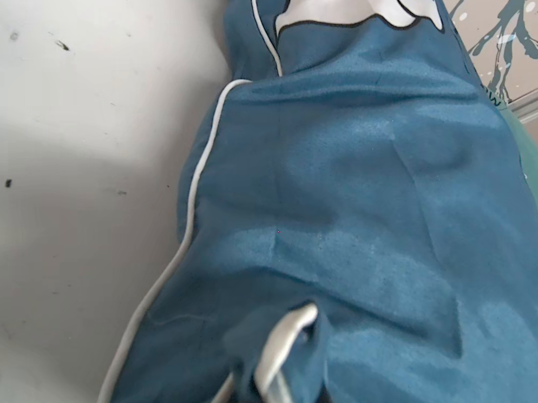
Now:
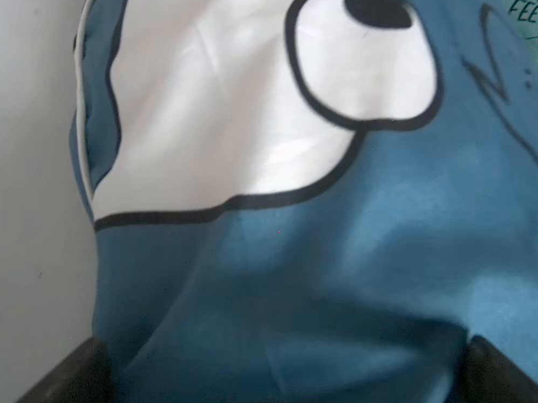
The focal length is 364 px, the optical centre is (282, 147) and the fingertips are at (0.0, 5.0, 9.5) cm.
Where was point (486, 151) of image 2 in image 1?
[457, 55]
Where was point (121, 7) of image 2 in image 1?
out of view
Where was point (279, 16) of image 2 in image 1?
out of view
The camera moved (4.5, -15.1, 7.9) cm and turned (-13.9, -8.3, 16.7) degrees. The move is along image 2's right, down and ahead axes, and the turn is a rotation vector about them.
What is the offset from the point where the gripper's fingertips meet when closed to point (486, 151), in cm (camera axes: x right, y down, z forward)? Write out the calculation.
Same point in image 1: (457, 55)
Lens distortion: small
Without the rotation = (457, 55) rotated by (13.9, 8.3, -16.7) degrees = (497, -127)
Parallax in y = -127 − 151 = -278 px
Pixels from centre = -127 − 147 = -274 px
Depth = (focal length × move down − pixels from centre × move ahead) / parallax = (364 × (-15.1) − (-274) × 7.9) / (-278) = (-5496.4 − (-2164.6)) / (-278) = -3331.8 / (-278) = 12.0 cm
Right of the camera = (x − centre x) × depth / focal length = (486 − 282) × 12.0 / 364 = 6.7 cm
Down from the camera = (y − centre y) × depth / focal length = (151 − 147) × 12.0 / 364 = 0.1 cm
From the fingertips = (right, down, depth) − fingertips = (6.7, 0.1, 12.0) − (0.0, 5.0, 9.5) = (6.7, -4.9, 2.5) cm
Between the fingers? no
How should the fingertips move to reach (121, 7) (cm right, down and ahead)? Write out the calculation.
Same point in image 1: out of view, so can't triangulate
Estimated depth ≈ 13.6 cm
Right of the camera ≈ -6.0 cm
Down from the camera ≈ -4.9 cm
From the fingertips = (right, down, depth) − fingertips = (-6.0, -4.9, 13.6) − (0.0, 5.0, 9.5) = (-6.0, -9.9, 4.1) cm
Between the fingers? no
